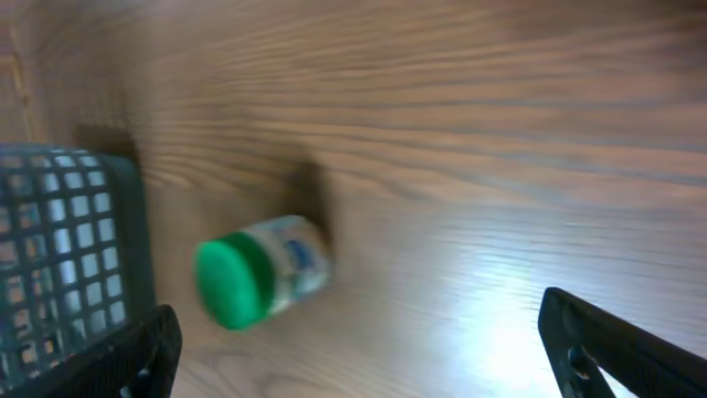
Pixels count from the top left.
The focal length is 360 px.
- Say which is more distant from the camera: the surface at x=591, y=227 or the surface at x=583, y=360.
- the surface at x=591, y=227
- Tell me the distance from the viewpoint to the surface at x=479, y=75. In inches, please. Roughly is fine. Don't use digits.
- eight inches
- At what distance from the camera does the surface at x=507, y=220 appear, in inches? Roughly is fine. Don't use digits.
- eight inches
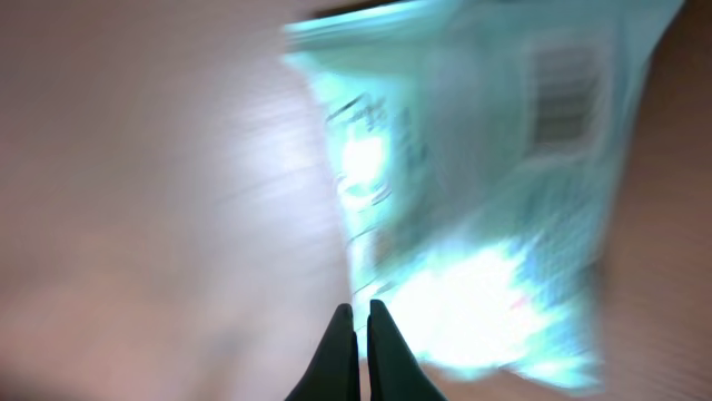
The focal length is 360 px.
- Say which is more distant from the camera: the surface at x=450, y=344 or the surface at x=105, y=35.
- the surface at x=450, y=344
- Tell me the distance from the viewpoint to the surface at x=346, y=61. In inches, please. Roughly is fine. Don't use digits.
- four inches
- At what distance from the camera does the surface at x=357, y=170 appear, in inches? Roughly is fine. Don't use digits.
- five inches
